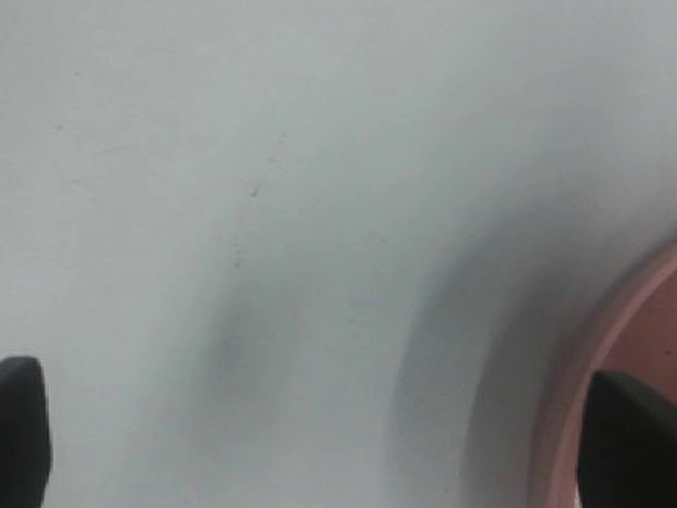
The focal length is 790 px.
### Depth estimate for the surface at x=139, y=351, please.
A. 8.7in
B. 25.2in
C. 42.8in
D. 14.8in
A

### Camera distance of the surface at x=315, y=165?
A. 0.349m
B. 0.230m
B

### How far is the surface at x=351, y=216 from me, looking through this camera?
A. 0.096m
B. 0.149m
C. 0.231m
C

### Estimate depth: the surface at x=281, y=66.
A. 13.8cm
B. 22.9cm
B

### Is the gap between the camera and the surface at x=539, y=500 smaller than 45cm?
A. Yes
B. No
A

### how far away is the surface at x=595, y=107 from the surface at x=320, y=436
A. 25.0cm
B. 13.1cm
B

